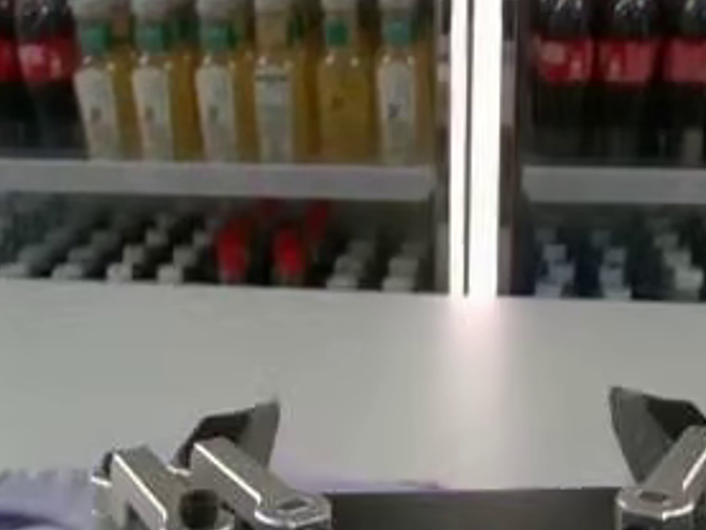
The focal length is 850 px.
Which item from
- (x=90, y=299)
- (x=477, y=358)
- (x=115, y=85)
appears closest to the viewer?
(x=477, y=358)

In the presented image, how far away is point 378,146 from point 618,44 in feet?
0.974

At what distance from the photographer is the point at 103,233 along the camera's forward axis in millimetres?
1270

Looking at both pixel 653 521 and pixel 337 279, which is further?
pixel 337 279

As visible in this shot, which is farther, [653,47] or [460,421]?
[653,47]

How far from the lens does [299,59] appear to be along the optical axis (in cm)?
99.0

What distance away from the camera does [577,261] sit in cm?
112.3

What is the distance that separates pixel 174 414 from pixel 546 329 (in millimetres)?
182

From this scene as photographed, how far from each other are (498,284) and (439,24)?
0.953 feet

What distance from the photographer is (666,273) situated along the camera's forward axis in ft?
3.296

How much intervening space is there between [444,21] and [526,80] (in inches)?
6.16

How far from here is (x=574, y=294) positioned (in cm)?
106.0

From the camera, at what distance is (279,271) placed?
107.2 cm

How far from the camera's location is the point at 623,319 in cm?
42.8

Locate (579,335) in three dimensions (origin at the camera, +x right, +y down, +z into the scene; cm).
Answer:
(11.4, 3.5, 41.5)

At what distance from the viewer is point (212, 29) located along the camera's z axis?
39.04 inches

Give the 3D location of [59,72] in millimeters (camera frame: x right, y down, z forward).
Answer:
(-349, -232, 1040)

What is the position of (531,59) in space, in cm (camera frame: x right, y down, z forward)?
(20.2, -23.0, 93.0)

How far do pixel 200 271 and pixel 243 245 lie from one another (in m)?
0.078

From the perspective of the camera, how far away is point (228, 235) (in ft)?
3.699

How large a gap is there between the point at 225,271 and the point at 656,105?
1.833 ft

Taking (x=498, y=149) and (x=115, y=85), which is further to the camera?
(x=115, y=85)

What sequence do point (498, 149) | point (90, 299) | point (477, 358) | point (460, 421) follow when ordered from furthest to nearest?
1. point (498, 149)
2. point (90, 299)
3. point (477, 358)
4. point (460, 421)
